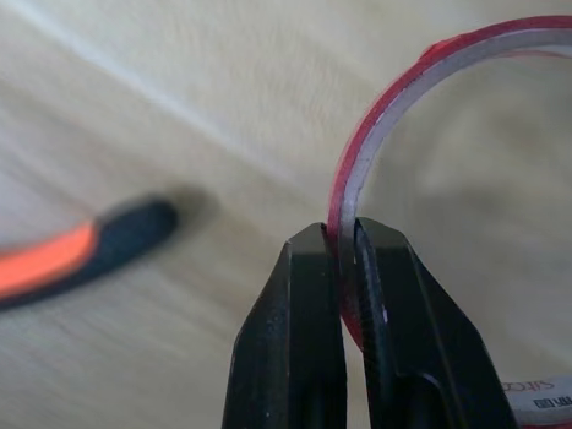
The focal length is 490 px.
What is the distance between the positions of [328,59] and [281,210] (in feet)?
0.148

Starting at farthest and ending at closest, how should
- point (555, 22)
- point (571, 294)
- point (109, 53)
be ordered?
1. point (571, 294)
2. point (109, 53)
3. point (555, 22)

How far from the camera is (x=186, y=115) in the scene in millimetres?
131

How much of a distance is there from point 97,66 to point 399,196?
92mm

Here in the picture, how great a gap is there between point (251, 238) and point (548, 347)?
104 millimetres

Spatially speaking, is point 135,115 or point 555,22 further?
point 135,115

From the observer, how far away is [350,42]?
13.7 cm

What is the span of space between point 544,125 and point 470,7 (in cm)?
4.3

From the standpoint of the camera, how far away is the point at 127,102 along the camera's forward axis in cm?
12.8

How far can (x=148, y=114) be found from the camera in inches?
5.10

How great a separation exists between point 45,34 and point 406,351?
0.116 meters

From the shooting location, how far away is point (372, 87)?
139 millimetres

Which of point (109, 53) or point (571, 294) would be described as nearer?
point (109, 53)

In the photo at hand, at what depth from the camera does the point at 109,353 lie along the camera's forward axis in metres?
0.134

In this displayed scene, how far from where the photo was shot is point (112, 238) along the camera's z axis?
5.12 inches

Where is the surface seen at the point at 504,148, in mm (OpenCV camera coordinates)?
(68, -20, 147)

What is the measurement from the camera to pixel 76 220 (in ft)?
0.420

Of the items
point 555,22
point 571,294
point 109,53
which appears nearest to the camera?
point 555,22

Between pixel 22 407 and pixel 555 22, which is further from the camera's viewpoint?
pixel 22 407

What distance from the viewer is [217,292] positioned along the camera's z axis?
0.452 feet

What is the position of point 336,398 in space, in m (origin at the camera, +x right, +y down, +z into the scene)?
(0.007, 0.024, 0.063)

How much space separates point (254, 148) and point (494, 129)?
7.4 centimetres

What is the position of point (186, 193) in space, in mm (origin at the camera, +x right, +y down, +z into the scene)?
(-27, -6, 133)
